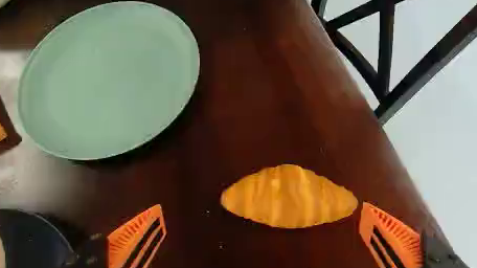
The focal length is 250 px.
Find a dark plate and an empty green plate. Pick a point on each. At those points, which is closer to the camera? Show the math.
Dark plate: at (59, 248), depth: about 27.2 cm
Empty green plate: at (109, 79), depth: about 34.5 cm
Depths: 27.2 < 34.5
Closer: dark plate
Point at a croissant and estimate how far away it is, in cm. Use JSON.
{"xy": [289, 198], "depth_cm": 24.4}
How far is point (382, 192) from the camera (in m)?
0.284
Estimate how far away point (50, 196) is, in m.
0.307
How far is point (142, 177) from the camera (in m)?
0.309
